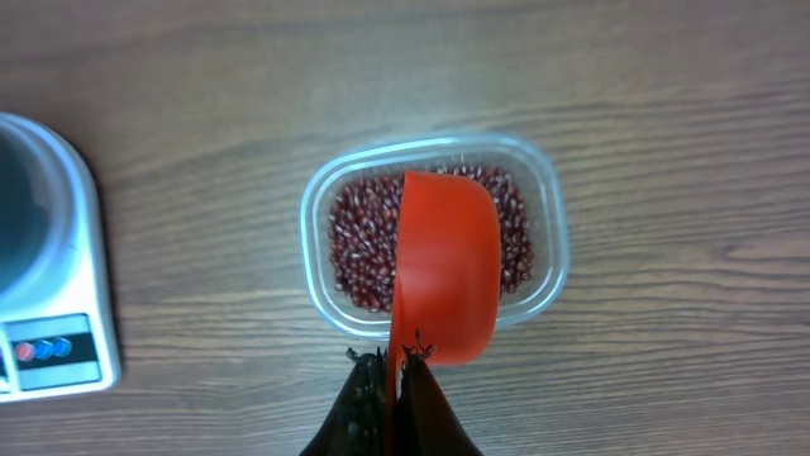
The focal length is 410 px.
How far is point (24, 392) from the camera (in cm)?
31.5
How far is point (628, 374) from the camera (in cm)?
30.6
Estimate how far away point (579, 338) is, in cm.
30.8
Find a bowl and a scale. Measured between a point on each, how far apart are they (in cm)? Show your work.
Bowl: pixel (496, 150), depth ≈ 24.6 cm
Scale: pixel (57, 335), depth ≈ 30.8 cm
Gap in the image plane ≈ 34.3 cm
Depth gap = 30.8 - 24.6 = 6.2 cm
Distance = sqrt(gap in the image plane^2 + depth gap^2) = sqrt(34.3^2 + 6.2^2) = 34.9 cm
